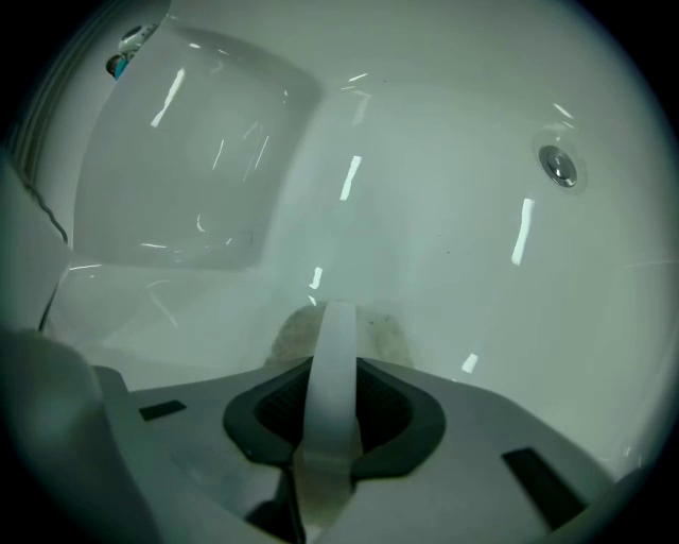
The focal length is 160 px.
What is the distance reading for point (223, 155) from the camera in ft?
0.81

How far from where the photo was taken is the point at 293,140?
0.25 m

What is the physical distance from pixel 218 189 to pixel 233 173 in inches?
1.89

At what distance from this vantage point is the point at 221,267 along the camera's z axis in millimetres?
295

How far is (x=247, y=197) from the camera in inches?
11.33

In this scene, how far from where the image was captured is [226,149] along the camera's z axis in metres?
0.25

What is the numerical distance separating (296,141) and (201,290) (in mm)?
357

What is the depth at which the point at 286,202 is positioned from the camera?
263 mm

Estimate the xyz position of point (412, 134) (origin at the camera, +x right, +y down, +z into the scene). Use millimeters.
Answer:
(99, -196, 165)

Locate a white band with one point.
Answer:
(336, 325)

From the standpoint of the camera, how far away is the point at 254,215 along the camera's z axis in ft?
0.96

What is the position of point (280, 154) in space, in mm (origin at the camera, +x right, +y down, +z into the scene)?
(-119, -247, 265)

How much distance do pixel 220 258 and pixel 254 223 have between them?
0.350ft

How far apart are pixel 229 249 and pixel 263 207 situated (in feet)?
0.38

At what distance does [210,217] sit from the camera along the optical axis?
10.78 inches
